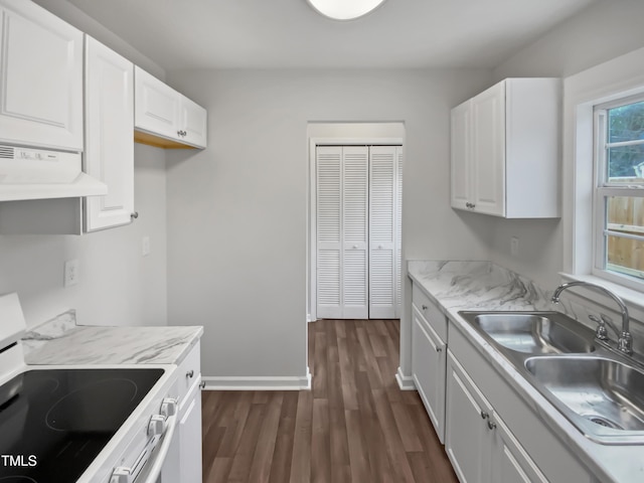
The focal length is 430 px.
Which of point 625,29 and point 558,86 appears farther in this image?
point 558,86

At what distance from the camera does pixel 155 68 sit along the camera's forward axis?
3051 mm

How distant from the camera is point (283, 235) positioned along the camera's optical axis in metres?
3.29

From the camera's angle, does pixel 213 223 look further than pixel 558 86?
Yes

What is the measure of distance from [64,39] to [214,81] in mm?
1807

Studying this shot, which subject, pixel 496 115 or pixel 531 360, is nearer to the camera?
pixel 531 360

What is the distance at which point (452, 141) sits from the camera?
3189 mm

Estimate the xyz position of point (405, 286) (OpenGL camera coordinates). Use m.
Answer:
(0.64, -0.35, -3.30)

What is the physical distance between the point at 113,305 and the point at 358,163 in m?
3.20

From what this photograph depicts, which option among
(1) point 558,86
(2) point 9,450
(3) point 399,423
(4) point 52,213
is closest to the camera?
(2) point 9,450

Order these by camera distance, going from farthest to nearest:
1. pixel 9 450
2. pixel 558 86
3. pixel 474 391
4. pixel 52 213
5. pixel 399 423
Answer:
pixel 399 423
pixel 558 86
pixel 474 391
pixel 52 213
pixel 9 450

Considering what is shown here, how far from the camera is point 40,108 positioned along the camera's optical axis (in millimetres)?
1349

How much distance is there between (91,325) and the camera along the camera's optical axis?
218 cm

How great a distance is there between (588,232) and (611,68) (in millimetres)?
793

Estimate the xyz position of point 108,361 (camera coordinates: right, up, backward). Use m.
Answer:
(-0.81, -0.46, -1.63)

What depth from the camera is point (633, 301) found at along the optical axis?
174 centimetres

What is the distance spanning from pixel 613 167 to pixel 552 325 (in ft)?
2.72

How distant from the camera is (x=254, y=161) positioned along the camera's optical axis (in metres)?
3.25

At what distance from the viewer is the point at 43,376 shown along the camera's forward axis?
4.99 feet

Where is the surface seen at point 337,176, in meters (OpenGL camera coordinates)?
(0.18, 0.75, -4.95)

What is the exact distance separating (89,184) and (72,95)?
348mm

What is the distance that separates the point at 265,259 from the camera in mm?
3307

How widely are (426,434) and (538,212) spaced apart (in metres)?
1.51
